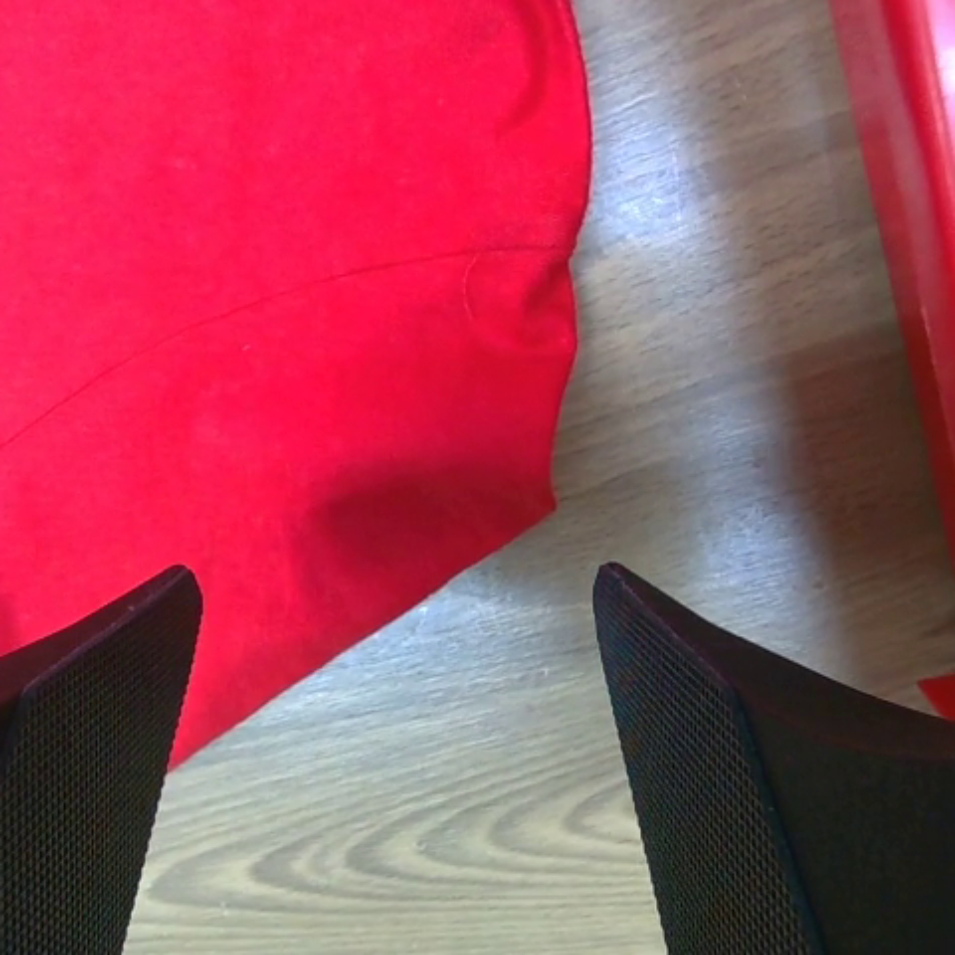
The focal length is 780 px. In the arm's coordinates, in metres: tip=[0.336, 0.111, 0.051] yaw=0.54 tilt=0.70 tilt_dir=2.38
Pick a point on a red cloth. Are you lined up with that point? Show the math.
Red cloth: at (160, 283)
Where the gripper would land, going straight down: (427, 539)
Error right in the image: about -0.063 m
Error up in the image: about 0.059 m
Image right, in the arm's axes = (cos(yaw), sin(yaw)) = (cos(0.54), sin(0.54)) = (0.858, 0.514)
Image up, in the arm's axes = (-sin(yaw), cos(yaw)) = (-0.514, 0.858)
Move = error right * image right + error up * image up = -0.063 * (0.858, 0.514) + 0.059 * (-0.514, 0.858) = (-0.084, 0.018) m
Goal = tip + move = (0.336, 0.111) + (-0.084, 0.018) = (0.252, 0.129) m
Length of the move = sqrt((-0.084)^2 + 0.018^2) = 0.086 m
Lined up (within 0.02 m)? 0.086 >= 0.02, so no
